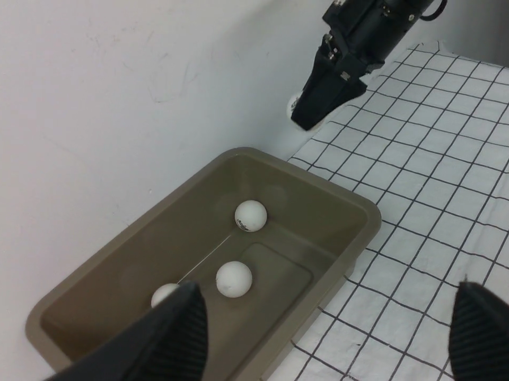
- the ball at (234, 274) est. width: 39 mm
